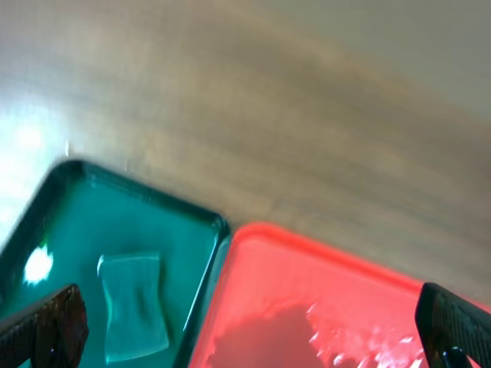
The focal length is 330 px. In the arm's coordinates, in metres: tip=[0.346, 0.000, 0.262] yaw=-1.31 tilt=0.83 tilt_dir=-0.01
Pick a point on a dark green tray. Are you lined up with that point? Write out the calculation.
Dark green tray: pixel (95, 215)
Where the gripper would land, going straight down: (174, 299)
Gap right in the image ≈ -0.088 m
Gap up in the image ≈ 0.081 m
Image right, in the arm's axes = (cos(yaw), sin(yaw)) = (cos(-1.31), sin(-1.31)) = (0.258, -0.966)
Image up, in the arm's axes = (-sin(yaw), cos(yaw)) = (0.966, 0.258)
Move = gap right * image right + gap up * image up = -0.088 * (0.258, -0.966) + 0.081 * (0.966, 0.258) = (0.056, 0.106) m
Goal = tip + move = (0.346, 0.000) + (0.056, 0.106) = (0.402, 0.106) m
Length of the move = sqrt(0.056^2 + 0.106^2) = 0.120 m
Lined up (within 0.02 m)? 0.120 >= 0.02, so no
